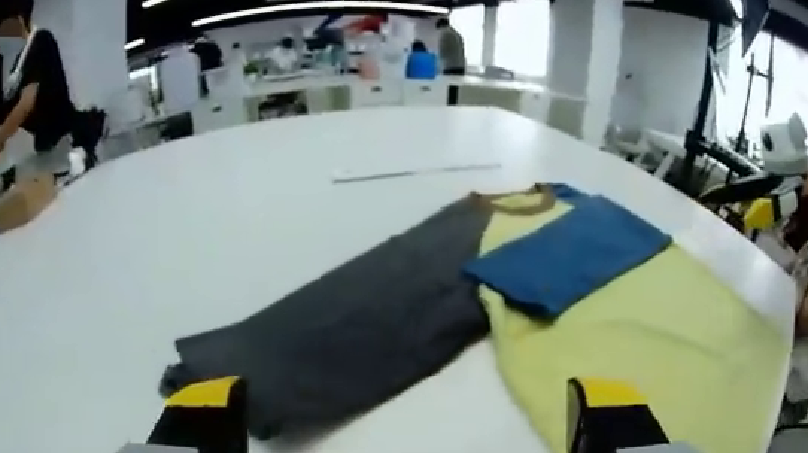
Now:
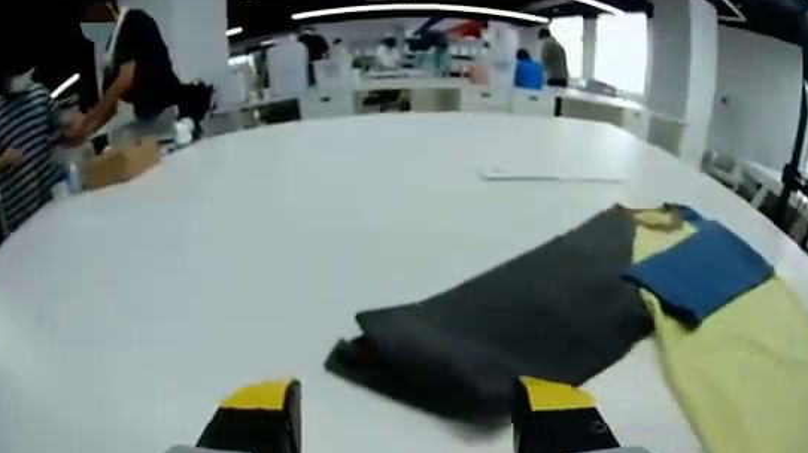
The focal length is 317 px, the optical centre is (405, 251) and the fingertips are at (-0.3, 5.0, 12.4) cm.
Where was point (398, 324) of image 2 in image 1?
[215, 346]
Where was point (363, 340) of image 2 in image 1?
[181, 366]
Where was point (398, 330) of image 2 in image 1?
[215, 352]
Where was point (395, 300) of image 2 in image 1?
[221, 322]
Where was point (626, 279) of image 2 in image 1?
[466, 276]
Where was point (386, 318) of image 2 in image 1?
[204, 342]
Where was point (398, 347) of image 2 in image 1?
[212, 370]
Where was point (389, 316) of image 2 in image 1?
[207, 340]
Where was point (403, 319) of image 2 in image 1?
[220, 341]
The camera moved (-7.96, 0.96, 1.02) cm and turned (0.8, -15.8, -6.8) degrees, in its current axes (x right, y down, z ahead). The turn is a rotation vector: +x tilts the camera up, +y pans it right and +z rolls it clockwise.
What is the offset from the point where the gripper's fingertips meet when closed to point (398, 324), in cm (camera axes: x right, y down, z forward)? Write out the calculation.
Same point in image 1: (215, 346)
Lens distortion: too large to triangulate
Depth ≈ 21.3 cm
Right of the camera = (x - centre x) * depth / focal length = (398 - 405) * 21.3 / 317 = -0.5 cm
Down from the camera = (y - centre y) * depth / focal length = (324 - 251) * 21.3 / 317 = 4.9 cm
From the fingertips = (right, down, depth) - fingertips = (-0.5, 4.9, 21.3) - (-0.3, 5.0, 12.4) = (-0.2, -0.1, 8.9) cm
Would closing now pinch that exact spot? no
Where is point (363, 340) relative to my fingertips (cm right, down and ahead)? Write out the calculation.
Same point in image 1: (181, 366)
Lens distortion: too large to triangulate
Depth ≈ 20.2 cm
Right of the camera ≈ -2.8 cm
Down from the camera ≈ 5.9 cm
From the fingertips = (right, down, depth) - fingertips = (-2.8, 5.9, 20.2) - (-0.3, 5.0, 12.4) = (-2.5, 0.9, 7.8) cm
Would closing now pinch that exact spot? no
